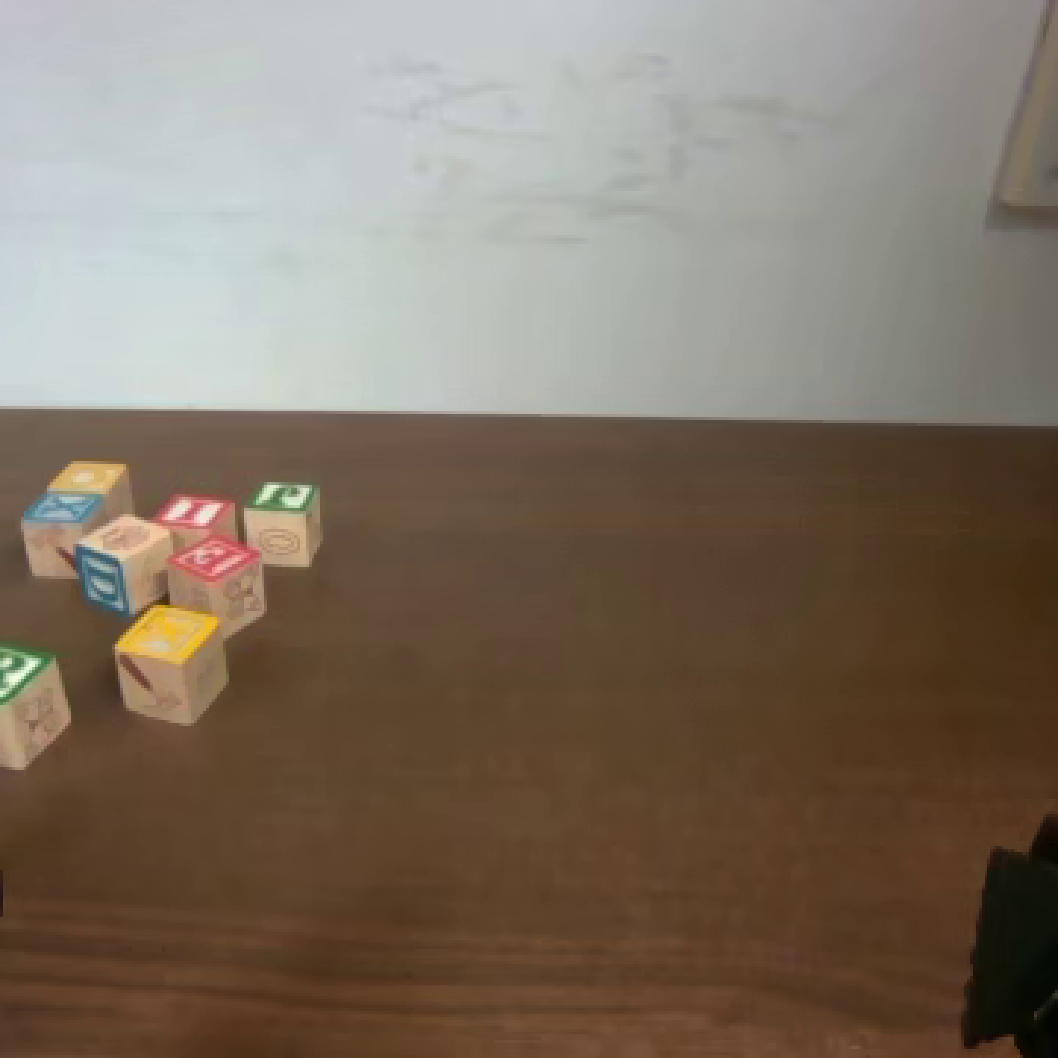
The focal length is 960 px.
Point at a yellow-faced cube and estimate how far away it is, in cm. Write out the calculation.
Pixel: (168, 650)
Opposite edges: (117, 652), (226, 676)
Size in pixels = sqrt((226 - 117)**2 + (676 - 652)**2) = 112 px
Actual size ~ 4.3 cm
Distance = focal length * actual size / size in pixels = 960 * 4.3 / 112 = 36.9 cm
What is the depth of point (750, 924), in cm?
29.0
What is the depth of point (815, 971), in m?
0.28
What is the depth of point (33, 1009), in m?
0.26
